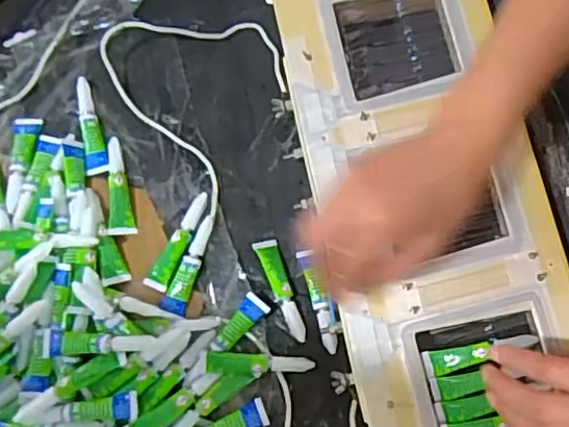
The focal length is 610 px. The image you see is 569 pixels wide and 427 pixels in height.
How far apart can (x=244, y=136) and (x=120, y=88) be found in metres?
0.109

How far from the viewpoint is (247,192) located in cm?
52.4

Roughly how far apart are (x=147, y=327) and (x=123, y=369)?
3.4 cm

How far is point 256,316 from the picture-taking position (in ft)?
1.585

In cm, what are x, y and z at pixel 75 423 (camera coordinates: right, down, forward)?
(-14.0, 14.8, 48.0)

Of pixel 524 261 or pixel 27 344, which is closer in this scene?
pixel 524 261

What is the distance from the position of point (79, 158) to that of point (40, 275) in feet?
0.322

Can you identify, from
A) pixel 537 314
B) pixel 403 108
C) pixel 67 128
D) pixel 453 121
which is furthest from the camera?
pixel 67 128

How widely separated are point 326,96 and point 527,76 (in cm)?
17.2

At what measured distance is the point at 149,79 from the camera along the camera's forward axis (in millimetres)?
558

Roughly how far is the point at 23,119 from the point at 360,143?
288 millimetres

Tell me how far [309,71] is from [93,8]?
0.687ft

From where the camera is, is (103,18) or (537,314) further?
(103,18)

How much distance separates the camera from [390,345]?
1.404 feet

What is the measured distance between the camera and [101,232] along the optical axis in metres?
0.522

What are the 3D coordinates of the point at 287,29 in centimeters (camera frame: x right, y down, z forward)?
(0.6, -14.6, 50.6)

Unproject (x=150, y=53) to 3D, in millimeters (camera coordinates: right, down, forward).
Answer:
(-105, -133, 562)

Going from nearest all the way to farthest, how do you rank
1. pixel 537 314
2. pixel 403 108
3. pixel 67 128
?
pixel 537 314
pixel 403 108
pixel 67 128

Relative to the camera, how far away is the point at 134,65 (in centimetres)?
56.2

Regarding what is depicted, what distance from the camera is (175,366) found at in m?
0.485

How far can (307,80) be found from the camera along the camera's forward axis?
492 mm

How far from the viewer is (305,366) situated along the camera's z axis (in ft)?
1.553
